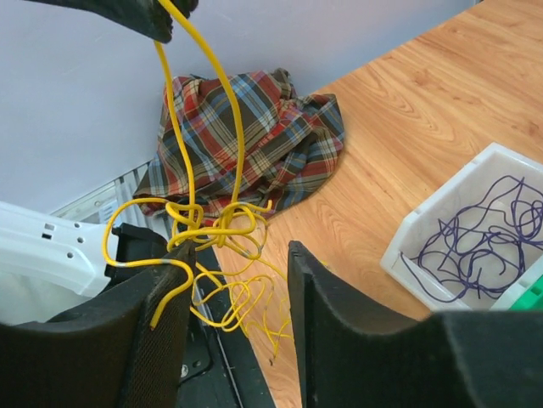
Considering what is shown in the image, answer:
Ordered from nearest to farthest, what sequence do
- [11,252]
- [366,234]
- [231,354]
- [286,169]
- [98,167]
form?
[11,252] → [231,354] → [366,234] → [286,169] → [98,167]

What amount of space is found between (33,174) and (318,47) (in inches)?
21.63

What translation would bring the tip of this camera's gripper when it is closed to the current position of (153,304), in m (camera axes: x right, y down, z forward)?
(-0.015, 0.004, -0.066)

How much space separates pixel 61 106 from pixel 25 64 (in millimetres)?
76

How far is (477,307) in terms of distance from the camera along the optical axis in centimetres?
38.6

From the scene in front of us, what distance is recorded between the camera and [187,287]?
0.347 feet

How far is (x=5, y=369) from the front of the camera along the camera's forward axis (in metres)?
0.034

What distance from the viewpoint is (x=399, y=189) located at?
50.4cm

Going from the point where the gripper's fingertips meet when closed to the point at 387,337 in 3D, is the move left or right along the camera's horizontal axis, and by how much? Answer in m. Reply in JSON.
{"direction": "right", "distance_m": 0.023}

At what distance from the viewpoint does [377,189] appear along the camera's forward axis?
513mm

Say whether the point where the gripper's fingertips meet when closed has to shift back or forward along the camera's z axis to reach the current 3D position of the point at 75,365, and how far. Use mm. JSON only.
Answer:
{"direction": "back", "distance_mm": 102}

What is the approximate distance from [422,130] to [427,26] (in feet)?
0.992

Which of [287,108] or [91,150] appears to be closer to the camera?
[287,108]

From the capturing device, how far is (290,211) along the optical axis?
1.744 feet

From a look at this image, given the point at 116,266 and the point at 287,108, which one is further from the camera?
the point at 287,108

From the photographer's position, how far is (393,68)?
25.62 inches

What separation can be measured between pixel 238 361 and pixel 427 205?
0.278 metres

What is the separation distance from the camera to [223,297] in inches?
19.10

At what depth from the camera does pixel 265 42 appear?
61.4cm

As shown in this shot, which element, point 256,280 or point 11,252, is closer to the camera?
point 11,252

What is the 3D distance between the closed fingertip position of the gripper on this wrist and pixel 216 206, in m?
0.405

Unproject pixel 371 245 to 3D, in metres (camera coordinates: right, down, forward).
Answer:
(0.126, 0.052, 0.467)

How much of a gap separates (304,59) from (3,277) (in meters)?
0.659

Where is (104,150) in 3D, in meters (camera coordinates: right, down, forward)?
(-0.296, -0.094, 0.634)

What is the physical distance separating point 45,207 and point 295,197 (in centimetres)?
48.0

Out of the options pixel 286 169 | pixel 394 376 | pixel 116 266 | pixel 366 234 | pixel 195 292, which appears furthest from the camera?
pixel 286 169

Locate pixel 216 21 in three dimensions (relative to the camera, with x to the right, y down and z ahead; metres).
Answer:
(-0.085, -0.281, 0.557)
